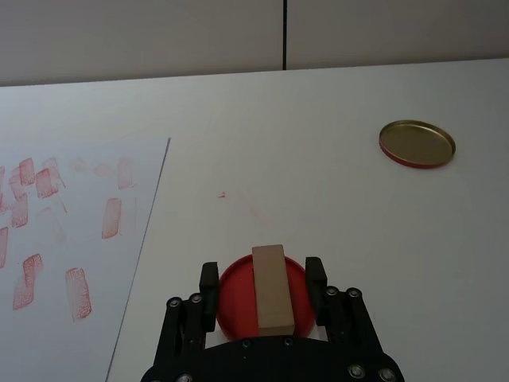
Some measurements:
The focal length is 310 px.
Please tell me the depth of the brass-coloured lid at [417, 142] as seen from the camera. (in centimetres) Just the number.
28.6
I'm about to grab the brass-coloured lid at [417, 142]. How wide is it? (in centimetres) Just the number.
6.8
